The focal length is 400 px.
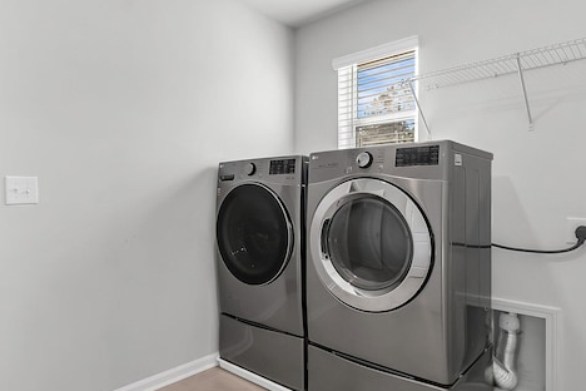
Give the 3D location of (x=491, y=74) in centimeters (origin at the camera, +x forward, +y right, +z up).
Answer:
(217, 101, 61)

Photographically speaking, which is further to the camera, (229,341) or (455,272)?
(229,341)

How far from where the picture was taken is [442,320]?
1492 millimetres

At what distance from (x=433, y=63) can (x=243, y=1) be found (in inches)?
49.4

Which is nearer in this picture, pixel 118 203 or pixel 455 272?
pixel 455 272

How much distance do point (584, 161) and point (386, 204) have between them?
989 millimetres

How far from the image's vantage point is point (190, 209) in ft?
7.48

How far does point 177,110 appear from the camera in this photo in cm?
223

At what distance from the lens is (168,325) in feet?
7.01

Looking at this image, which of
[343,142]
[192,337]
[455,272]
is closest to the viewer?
[455,272]

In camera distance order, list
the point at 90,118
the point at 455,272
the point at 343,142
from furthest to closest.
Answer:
the point at 343,142
the point at 90,118
the point at 455,272

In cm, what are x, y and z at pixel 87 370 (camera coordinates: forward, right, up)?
(178, -99, -84)

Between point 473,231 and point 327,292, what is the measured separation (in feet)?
2.21

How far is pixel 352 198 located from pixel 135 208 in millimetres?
1108

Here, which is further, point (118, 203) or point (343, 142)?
point (343, 142)

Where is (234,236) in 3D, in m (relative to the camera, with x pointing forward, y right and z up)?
(2.31, -0.35, -0.24)

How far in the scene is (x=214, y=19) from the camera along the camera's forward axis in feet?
8.07

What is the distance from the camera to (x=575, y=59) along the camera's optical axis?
196 centimetres

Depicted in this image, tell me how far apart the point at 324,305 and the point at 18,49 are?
5.70ft

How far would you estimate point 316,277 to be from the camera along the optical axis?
6.11ft

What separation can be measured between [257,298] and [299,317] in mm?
295

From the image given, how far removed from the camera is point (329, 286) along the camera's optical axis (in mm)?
1797

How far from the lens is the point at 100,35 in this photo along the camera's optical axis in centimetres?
189
